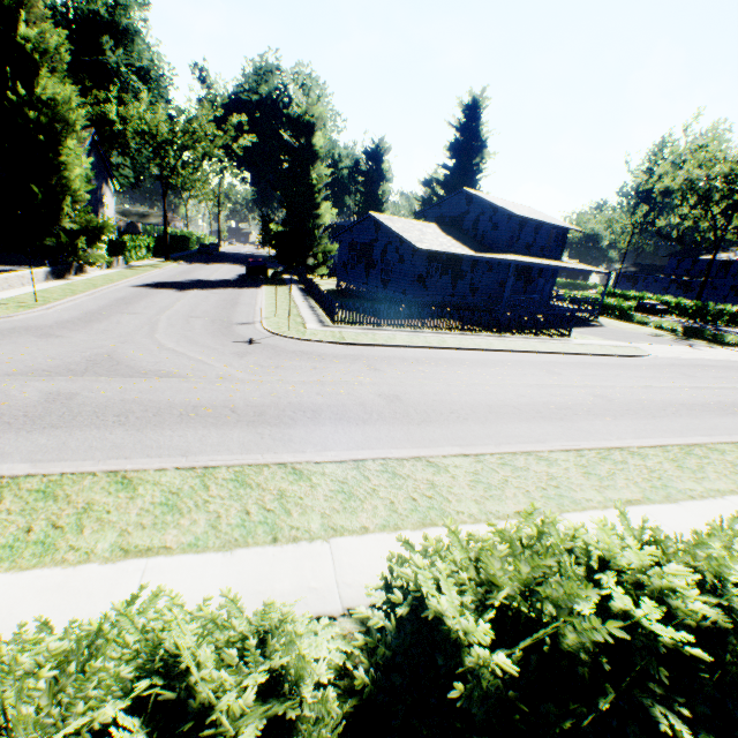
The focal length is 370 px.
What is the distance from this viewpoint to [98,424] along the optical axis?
24.7 feet

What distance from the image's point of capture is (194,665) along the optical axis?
8.76ft

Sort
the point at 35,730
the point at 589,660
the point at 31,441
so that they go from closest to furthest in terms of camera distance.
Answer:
the point at 35,730, the point at 589,660, the point at 31,441

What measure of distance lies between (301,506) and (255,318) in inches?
572

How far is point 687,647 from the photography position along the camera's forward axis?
10.6 feet

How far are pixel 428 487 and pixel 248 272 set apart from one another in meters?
32.7

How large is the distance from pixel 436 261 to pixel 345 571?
26190 mm

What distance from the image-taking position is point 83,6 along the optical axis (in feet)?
115

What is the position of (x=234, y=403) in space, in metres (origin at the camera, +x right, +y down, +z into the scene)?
(-3.34, 0.85, 9.18)

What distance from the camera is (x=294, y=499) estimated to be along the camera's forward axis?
5879mm

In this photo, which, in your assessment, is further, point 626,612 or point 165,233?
point 165,233

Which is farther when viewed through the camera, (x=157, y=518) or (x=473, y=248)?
(x=473, y=248)

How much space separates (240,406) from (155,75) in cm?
5584

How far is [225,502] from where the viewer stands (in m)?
5.65

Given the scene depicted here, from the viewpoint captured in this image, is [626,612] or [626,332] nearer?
[626,612]

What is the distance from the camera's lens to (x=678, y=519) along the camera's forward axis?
656cm

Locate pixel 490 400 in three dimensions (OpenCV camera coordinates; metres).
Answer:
(3.76, 0.98, 11.39)

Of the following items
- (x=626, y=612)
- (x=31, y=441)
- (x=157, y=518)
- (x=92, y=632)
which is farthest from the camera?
(x=31, y=441)

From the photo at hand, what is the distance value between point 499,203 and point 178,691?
36.6 m

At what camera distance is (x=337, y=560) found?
4.85 metres

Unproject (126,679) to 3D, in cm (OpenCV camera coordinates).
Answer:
(-175, 224, 265)

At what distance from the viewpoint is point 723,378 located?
17.8 m

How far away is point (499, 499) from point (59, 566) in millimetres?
6312
